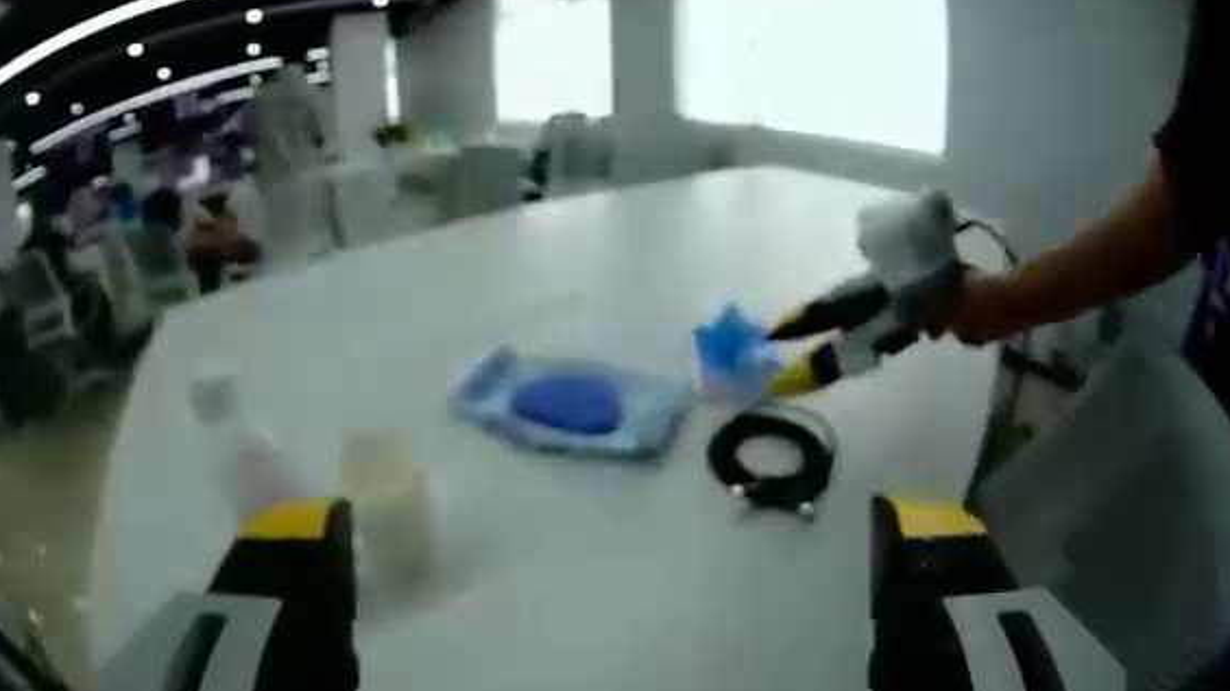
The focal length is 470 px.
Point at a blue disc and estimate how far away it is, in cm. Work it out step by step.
Position in the image: (579, 404)
Endpoints: (513, 405), (620, 405)
Size in pixels = 620 - 513 = 107 px
Physical size ~ 10.1 cm
Distance = focal length * physical size / size in pixels = 470 * 10.1 / 107 = 44.4 cm
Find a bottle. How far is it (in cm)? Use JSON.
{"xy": [254, 474], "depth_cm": 18.4}
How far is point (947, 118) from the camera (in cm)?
166.9
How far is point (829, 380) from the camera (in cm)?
32.4
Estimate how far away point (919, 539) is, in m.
0.075
